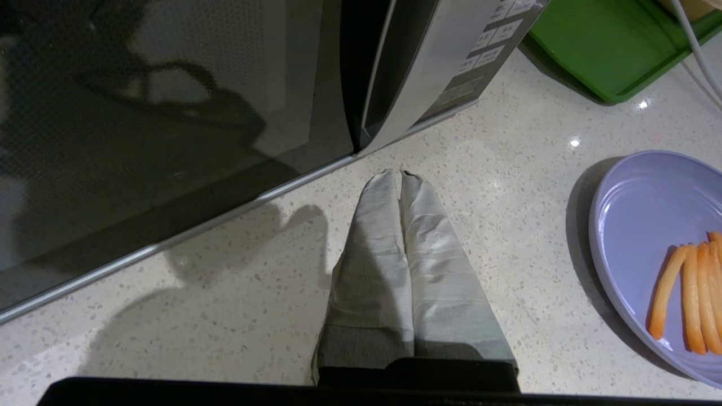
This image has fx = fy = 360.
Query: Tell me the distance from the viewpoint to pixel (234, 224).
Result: The camera sees pixel (234, 224) at a depth of 25.7cm.
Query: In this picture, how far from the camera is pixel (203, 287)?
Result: Along the camera's viewing axis, pixel (203, 287) is 23.6cm out.
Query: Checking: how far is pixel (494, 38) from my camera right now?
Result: Looking through the camera, pixel (494, 38) is about 22.3cm away.
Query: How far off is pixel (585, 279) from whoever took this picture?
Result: The distance between the lens and pixel (585, 279) is 29.4cm.
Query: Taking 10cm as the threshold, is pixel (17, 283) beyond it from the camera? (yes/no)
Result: yes
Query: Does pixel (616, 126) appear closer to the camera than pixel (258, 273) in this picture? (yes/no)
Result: no
